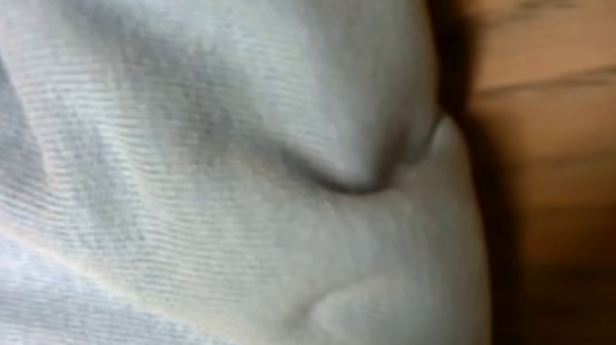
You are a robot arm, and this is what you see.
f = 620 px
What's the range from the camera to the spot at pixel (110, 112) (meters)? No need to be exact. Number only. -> 0.10
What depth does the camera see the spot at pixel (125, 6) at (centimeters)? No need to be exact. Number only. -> 10
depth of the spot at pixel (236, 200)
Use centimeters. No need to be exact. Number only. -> 9
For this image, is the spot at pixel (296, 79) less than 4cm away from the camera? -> nope
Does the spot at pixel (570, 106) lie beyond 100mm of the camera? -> nope
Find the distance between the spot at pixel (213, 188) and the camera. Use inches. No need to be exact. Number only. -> 4
